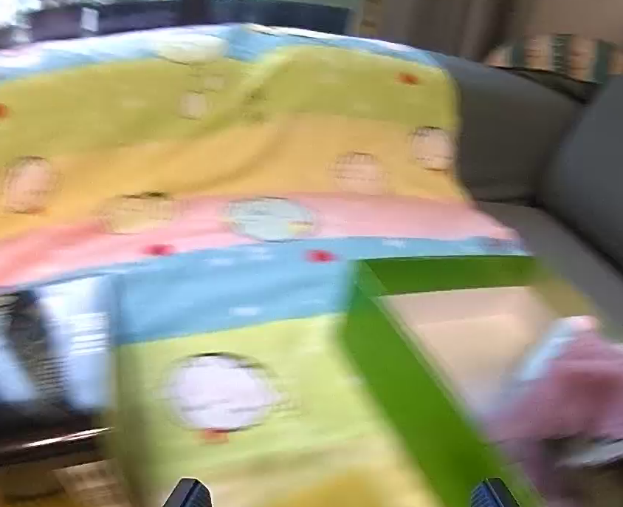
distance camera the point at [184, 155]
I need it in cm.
Approximately 55.3 cm.
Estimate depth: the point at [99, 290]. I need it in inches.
That's 9.2 in.
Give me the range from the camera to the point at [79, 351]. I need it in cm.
I'd say 19.3 cm.
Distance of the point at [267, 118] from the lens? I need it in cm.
57.9 cm from the camera.
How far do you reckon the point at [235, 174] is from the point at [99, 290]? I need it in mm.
355 mm
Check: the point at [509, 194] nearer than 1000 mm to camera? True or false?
true
